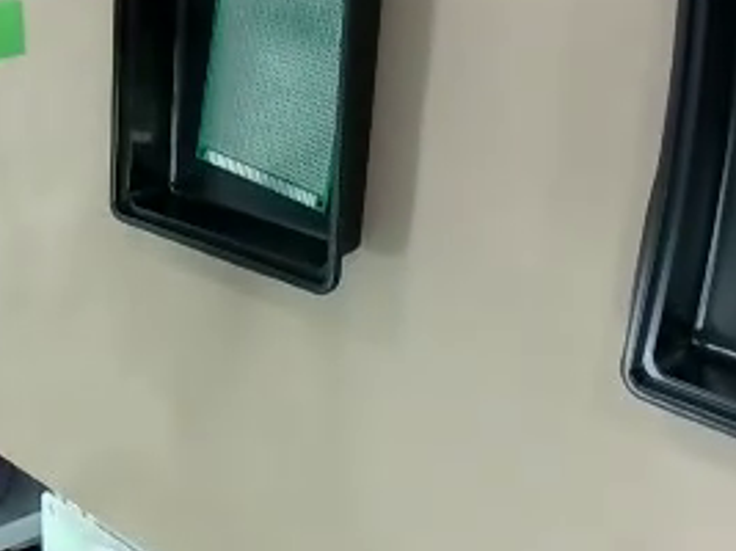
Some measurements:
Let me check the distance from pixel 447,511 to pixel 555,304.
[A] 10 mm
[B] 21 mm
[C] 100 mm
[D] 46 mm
[C] 100 mm
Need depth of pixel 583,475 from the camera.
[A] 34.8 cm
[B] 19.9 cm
[A] 34.8 cm
